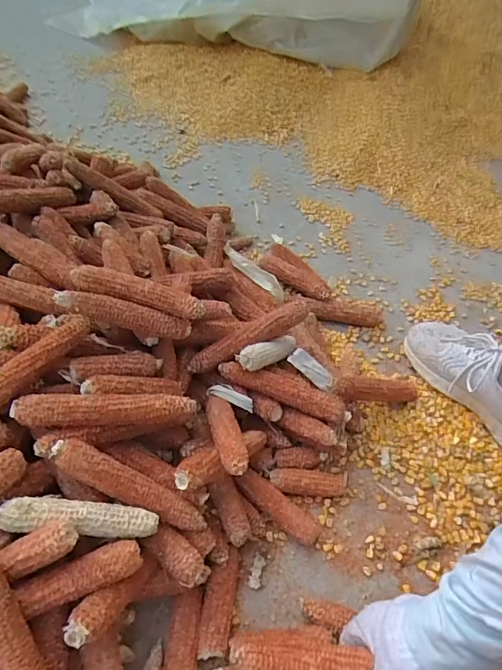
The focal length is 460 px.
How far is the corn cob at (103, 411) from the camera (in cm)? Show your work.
Edges: (9, 412), (197, 406)
Actual size ≈ 19.4 cm
Size in the image = sqrt((197 - 9)^2 + (412 - 406)^2) = 188 px
Depth = focal length * actual size / size in the image = 460 * 19.4 / 188 = 47.5 cm
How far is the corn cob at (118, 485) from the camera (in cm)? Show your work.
Edges: (51, 445), (204, 527)
Actual size ≈ 17.5 cm
Size in the image = sqrt((204 - 51)^2 + (527 - 445)^2) = 174 px
Depth = focal length * actual size / size in the image = 460 * 17.5 / 174 = 46.3 cm
